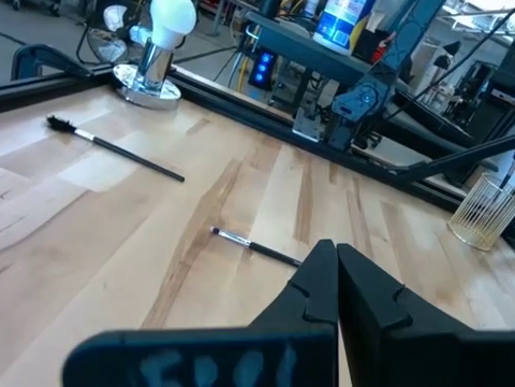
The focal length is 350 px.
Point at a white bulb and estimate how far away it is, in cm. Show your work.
Position in the image: (174, 17)
Edges: (153, 24), (194, 24)
Size in pixels = 194 − 153 = 41 px
Physical size ≈ 5.3 cm
Depth = focal length × physical size / size in pixels = 350 × 5.3 / 41 = 45.2 cm
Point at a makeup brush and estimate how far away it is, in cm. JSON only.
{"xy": [58, 124], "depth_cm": 35.5}
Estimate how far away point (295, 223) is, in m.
0.396
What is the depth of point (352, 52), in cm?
89.4
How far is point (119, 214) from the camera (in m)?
0.292
